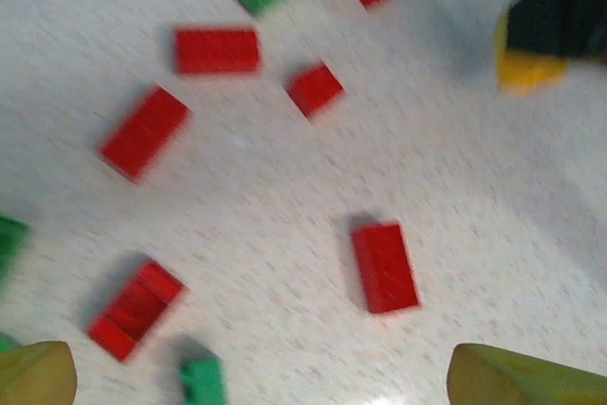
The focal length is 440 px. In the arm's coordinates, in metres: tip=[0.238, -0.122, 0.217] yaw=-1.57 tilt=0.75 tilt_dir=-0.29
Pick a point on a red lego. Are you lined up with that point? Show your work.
Red lego: at (378, 243)
Spot straight below the gripper: (179, 329)
Error right in the picture ~ 0.137 m
Error up in the picture ~ 0.060 m
Picture right, in the arm's axes = (cos(yaw), sin(yaw)) = (cos(-1.57), sin(-1.57)) = (0.001, -1.000)
Picture up, in the arm's axes = (-sin(yaw), cos(yaw)) = (1.000, 0.001)
Move = error right * picture right + error up * picture up = 0.137 * (0.001, -1.000) + 0.060 * (1.000, 0.001) = (0.060, -0.137) m
Target = tip + move = (0.238, -0.122) + (0.060, -0.137) = (0.298, -0.259) m
Length of the move = sqrt(0.060**2 + (-0.137)**2) = 0.150 m
Lined up (within 0.02 m)? 0.150 >= 0.02, so no
